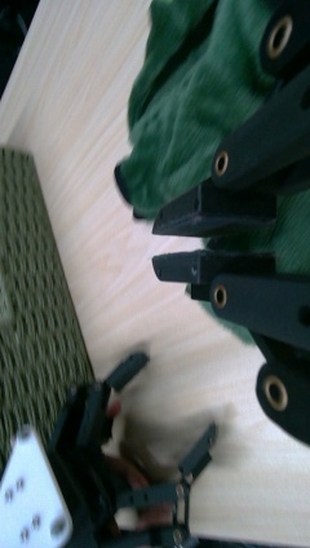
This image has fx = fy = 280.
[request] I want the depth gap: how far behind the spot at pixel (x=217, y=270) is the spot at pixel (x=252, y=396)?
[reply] 4.9 inches
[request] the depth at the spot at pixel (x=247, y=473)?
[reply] 8.0 inches
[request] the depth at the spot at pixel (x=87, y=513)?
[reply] 7.2 inches
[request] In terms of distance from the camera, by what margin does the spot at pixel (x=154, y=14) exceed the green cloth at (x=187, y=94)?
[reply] 1.2 inches
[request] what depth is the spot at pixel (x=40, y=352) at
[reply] 11.2 inches
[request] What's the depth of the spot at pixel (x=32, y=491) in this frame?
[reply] 6.4 inches
